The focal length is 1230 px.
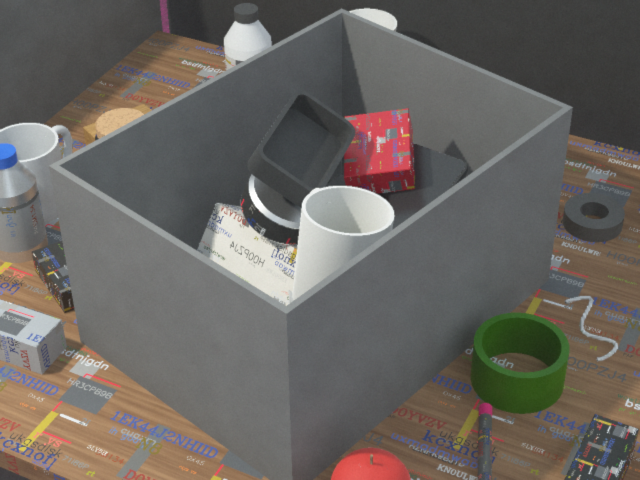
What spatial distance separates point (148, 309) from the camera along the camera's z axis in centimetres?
112.3

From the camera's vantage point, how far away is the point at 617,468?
1075 millimetres

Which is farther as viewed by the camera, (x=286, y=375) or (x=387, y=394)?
(x=387, y=394)

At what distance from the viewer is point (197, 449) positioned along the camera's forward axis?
45.15 inches

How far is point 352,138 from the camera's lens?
1222 mm

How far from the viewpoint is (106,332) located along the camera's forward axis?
120.8 centimetres

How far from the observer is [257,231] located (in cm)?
120.8

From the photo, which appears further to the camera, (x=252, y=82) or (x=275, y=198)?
(x=252, y=82)

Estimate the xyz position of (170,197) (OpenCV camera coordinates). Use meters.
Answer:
(-0.153, -0.043, 1.261)

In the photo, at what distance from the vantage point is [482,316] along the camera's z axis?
4.075 ft

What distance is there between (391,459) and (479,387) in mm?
169

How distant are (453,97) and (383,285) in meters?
0.307

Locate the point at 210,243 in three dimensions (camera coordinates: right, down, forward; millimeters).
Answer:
(-113, 4, 1270)

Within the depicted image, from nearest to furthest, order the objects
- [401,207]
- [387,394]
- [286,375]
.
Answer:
[286,375] < [387,394] < [401,207]

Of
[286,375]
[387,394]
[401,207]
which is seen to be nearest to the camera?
[286,375]

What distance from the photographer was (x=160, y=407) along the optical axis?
1189 mm

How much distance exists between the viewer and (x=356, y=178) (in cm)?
122.8

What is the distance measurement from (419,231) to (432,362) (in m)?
0.184

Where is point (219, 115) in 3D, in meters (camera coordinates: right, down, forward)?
(-0.103, -0.128, 1.264)

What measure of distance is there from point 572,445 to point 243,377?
1.052 feet

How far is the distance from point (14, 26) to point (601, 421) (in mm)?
826

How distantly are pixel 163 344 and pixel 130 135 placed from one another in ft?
0.669
